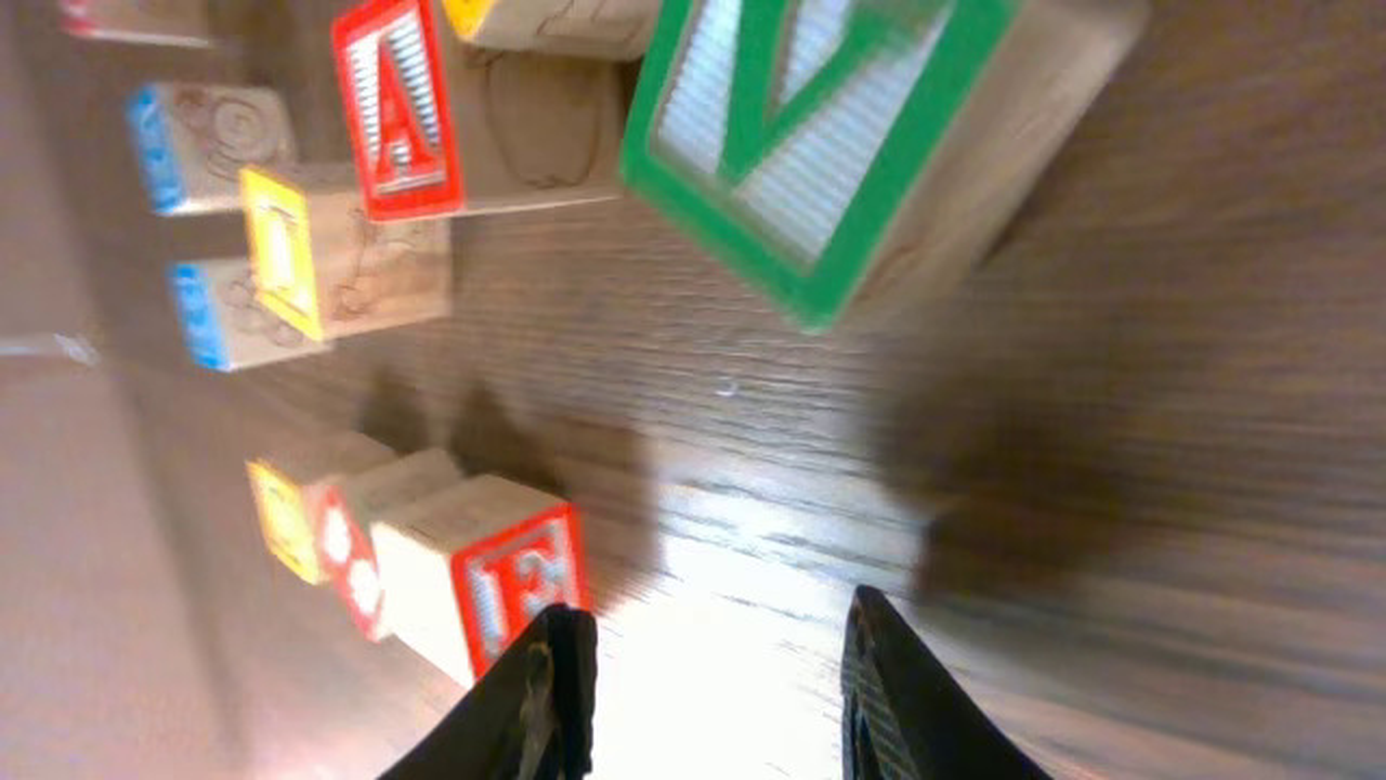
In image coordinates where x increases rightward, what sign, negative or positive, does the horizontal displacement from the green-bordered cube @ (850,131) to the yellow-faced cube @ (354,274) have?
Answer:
negative
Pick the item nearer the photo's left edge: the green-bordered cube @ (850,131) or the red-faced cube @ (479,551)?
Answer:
the red-faced cube
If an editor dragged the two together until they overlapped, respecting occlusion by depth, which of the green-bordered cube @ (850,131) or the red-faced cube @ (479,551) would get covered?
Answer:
the red-faced cube
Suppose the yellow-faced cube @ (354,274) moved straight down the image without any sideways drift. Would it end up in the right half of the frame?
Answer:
no
